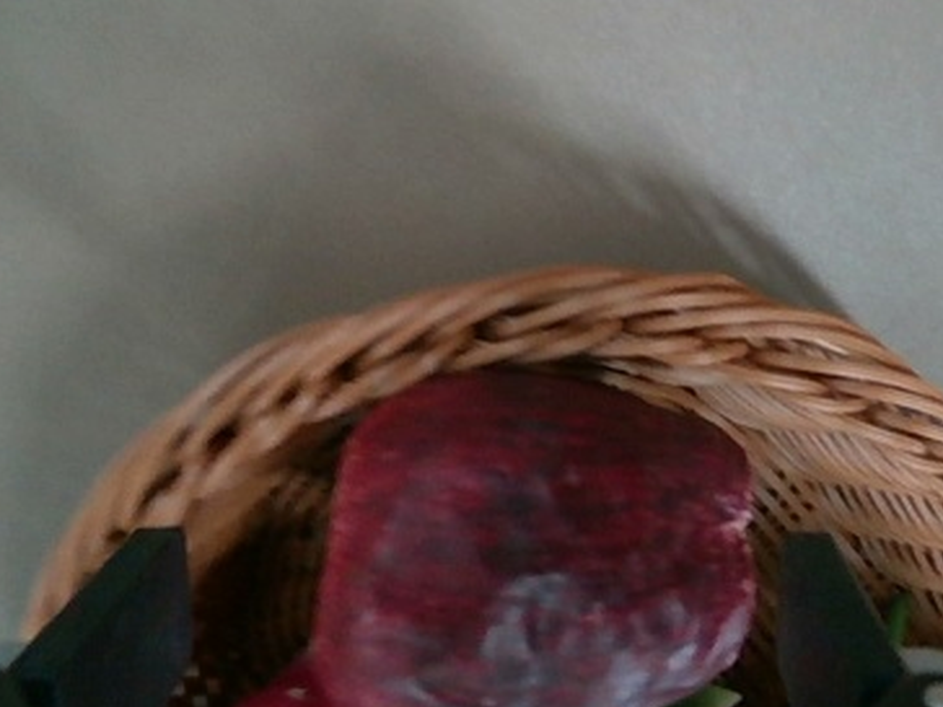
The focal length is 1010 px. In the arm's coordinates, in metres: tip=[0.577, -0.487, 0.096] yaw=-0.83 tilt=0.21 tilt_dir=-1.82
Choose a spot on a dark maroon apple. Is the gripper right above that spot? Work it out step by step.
Dark maroon apple: pixel (534, 581)
Going straight down, the gripper lands at: (484, 590)
Gap right in the image ≈ 0.008 m
Gap up in the image ≈ 0.003 m
Image right, in the arm's axes = (cos(yaw), sin(yaw)) = (cos(-0.83), sin(-0.83)) = (0.675, -0.738)
Image up, in the arm's axes = (-sin(yaw), cos(yaw)) = (0.738, 0.675)
Move = gap right × image right + gap up × image up = 0.008 × (0.675, -0.738) + 0.003 × (0.738, 0.675) = (0.008, -0.004) m
New position = tip + move = (0.577, -0.487) + (0.008, -0.004) = (0.585, -0.491) m
Length of the move = √(0.008² + (-0.004)²) = 0.009 m
Lined up (within 0.02 m)? 0.009 < 0.02, so yes
